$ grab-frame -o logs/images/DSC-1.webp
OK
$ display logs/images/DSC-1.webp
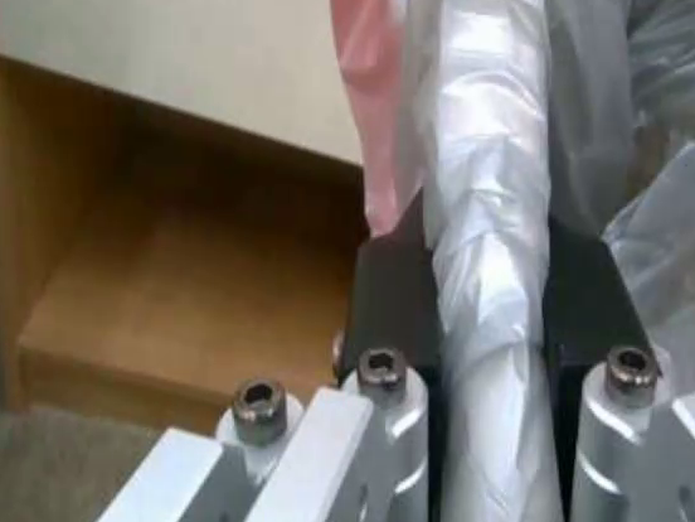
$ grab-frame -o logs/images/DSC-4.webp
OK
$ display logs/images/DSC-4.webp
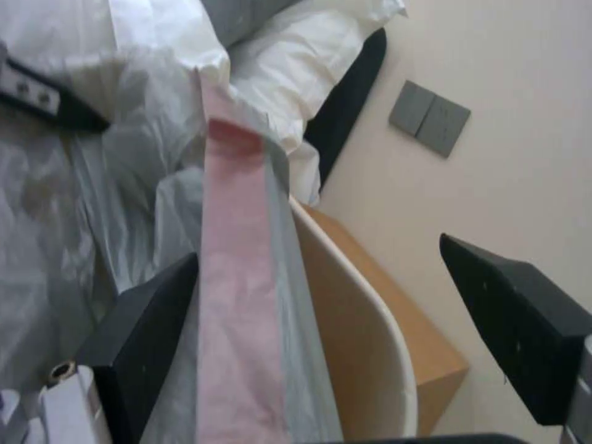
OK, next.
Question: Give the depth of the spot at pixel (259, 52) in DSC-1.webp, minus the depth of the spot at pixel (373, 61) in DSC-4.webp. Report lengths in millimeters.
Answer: -373 mm.

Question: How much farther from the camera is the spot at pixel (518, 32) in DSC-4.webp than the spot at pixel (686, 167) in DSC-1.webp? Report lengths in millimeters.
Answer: 463 mm.

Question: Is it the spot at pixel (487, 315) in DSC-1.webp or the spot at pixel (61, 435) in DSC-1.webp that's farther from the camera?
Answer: The spot at pixel (61, 435) in DSC-1.webp.

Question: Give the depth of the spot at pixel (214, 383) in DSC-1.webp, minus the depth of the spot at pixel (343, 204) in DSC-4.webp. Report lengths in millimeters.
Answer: -222 mm.

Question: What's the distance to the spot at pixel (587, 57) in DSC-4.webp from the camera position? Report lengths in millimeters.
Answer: 520 mm.

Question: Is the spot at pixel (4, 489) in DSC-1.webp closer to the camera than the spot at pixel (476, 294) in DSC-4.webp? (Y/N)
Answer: N.

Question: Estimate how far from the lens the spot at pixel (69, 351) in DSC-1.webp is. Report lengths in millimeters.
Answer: 575 mm.

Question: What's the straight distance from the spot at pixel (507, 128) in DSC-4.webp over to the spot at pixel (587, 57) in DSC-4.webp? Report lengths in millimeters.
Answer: 139 mm.

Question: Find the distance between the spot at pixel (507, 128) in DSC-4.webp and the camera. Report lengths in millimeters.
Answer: 584 mm.

